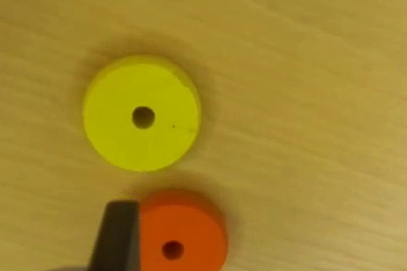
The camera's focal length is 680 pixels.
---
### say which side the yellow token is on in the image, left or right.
Left.

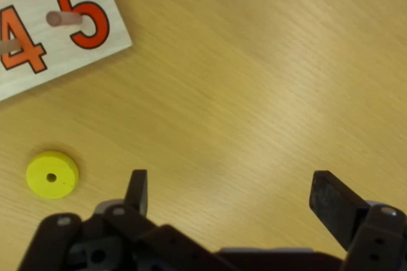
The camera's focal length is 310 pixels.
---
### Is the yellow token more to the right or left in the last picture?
Left.

